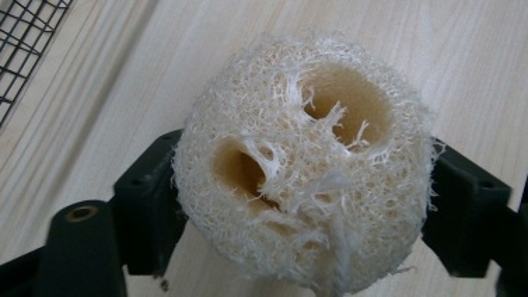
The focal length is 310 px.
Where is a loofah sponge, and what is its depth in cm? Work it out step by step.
Pixel: (306, 154)
Edges: (206, 91), (416, 237)
Span in pixels = √((416 − 206)² + (237 − 91)²) = 256 px
Real span ≈ 5.8 cm
Depth = focal length × real span ÷ span in pixels = 310 × 5.8 ÷ 256 = 7.0 cm
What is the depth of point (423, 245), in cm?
14.7
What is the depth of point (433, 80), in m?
0.16
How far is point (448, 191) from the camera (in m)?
0.07
